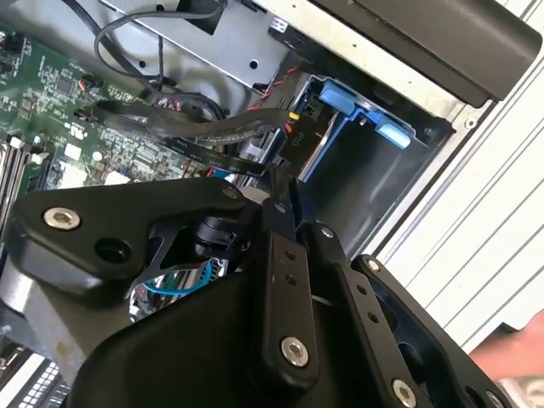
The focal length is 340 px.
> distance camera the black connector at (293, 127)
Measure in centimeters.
16.0 cm from the camera.
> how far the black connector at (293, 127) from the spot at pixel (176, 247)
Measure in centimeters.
The distance is about 8.4 cm.
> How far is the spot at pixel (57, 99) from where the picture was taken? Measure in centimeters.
Estimated at 29.1 cm.
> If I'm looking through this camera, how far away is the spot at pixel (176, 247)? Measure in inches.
Estimated at 4.2 in.
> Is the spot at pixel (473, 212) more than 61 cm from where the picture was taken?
no
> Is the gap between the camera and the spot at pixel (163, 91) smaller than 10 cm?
no
